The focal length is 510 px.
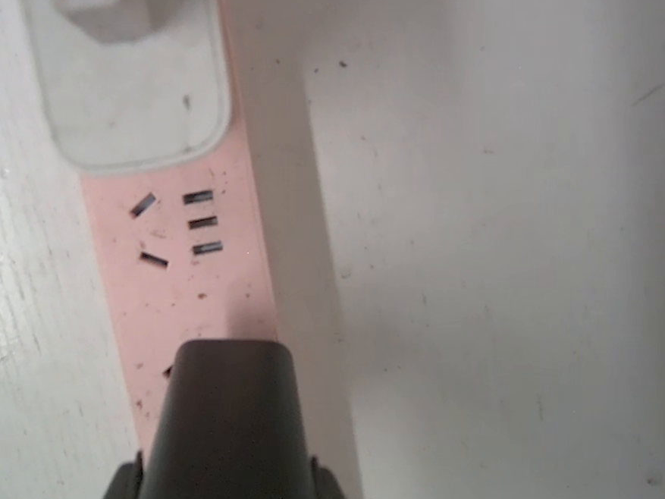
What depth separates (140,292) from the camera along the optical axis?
12.8 centimetres

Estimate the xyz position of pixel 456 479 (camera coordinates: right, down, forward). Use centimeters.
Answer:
(3.9, 7.2, 19.3)

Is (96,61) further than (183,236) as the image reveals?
No

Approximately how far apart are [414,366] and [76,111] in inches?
5.56

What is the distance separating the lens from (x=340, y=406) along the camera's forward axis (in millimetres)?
178

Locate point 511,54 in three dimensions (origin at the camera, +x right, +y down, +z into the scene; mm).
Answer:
(50, -54, 161)

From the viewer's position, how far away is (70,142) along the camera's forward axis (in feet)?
0.206

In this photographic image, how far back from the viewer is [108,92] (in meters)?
0.062

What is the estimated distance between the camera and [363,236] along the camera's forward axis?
166 mm

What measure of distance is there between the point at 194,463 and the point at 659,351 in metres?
0.168

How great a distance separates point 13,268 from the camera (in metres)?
0.146

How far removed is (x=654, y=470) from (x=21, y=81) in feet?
0.781

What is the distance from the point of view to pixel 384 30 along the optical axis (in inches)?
5.97

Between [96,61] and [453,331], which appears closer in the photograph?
[96,61]

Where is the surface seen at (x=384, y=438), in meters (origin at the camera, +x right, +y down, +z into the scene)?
(0.015, 0.058, 0.184)

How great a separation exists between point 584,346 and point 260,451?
0.138 meters

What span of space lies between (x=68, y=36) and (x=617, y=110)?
0.162 m

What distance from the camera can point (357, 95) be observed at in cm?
15.5

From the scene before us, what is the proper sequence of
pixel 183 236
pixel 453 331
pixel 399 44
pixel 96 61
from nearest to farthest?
1. pixel 96 61
2. pixel 183 236
3. pixel 399 44
4. pixel 453 331

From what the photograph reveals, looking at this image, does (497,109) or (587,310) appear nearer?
(497,109)

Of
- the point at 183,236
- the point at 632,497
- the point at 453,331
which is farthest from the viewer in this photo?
the point at 632,497

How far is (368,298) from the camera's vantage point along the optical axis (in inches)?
6.72

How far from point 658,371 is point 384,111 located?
0.398 feet
